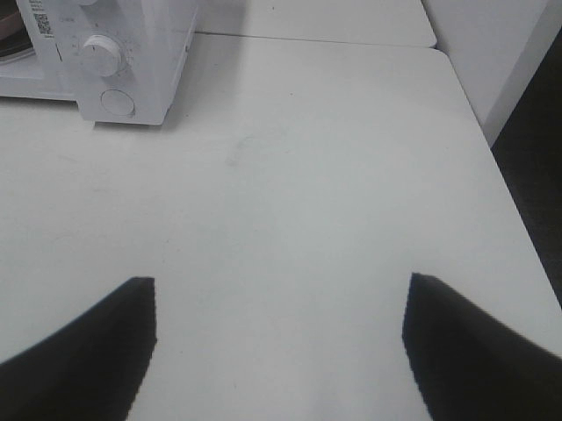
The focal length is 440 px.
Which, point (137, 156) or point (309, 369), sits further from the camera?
point (137, 156)

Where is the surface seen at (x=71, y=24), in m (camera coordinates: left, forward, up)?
(0.202, 0.427, 0.162)

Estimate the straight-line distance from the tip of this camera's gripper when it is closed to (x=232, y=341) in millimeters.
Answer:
265

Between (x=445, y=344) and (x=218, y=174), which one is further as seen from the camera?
(x=218, y=174)

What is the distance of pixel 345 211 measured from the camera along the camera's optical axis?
466 millimetres

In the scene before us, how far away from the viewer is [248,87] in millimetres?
605

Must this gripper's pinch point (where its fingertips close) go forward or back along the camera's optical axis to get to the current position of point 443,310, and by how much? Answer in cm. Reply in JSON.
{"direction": "back", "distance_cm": 2.3}

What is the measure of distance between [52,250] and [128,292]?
14.15 inches

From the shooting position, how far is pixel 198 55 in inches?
25.54

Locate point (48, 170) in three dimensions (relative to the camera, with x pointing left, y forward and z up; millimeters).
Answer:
(253, 481, 25)

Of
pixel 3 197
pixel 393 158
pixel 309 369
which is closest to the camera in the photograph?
pixel 309 369

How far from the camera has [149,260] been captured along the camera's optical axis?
0.413m

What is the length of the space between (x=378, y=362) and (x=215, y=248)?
0.586 ft

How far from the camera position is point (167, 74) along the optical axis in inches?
20.25

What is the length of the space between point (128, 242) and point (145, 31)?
0.676 ft

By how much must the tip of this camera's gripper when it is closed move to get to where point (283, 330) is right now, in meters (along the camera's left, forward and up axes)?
(-0.002, 0.253, -0.085)

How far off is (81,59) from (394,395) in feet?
1.405

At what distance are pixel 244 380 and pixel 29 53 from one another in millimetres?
451

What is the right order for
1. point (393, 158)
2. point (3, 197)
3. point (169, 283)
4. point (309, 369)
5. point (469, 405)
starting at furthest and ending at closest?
point (393, 158) → point (3, 197) → point (169, 283) → point (309, 369) → point (469, 405)

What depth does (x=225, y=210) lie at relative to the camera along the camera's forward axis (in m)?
0.457

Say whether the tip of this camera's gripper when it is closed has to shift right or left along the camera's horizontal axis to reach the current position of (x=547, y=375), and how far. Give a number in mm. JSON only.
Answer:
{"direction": "right", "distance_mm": 43}

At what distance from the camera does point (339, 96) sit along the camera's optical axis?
60.4 cm

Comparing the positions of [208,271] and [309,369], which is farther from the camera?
[208,271]

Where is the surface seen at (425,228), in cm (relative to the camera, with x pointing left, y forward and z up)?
(-15.0, 45.7, -3.7)

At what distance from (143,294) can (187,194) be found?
0.370 m

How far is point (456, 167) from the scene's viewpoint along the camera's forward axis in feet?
1.715

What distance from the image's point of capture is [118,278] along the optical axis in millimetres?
399
